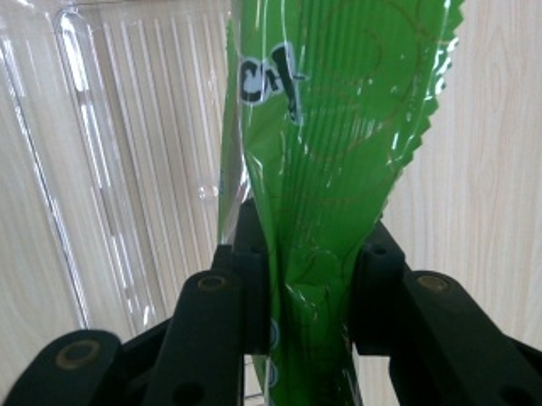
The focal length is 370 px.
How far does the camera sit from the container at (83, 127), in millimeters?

That's 242 mm.

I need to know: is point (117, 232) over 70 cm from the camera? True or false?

False.

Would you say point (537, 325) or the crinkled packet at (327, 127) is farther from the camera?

It's point (537, 325).

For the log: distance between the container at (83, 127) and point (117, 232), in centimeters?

Approximately 7.6 cm.

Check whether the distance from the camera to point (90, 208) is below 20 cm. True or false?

False.

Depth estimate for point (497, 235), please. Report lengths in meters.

Close to 0.325 m.

